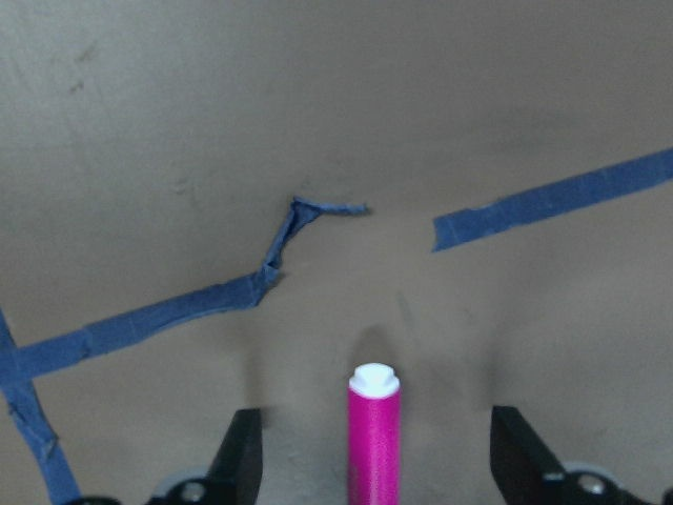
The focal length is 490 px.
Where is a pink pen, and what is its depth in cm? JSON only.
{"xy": [373, 441], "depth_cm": 14.4}
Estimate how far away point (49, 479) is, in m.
0.152
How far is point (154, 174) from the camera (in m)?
0.141
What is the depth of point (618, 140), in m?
0.147
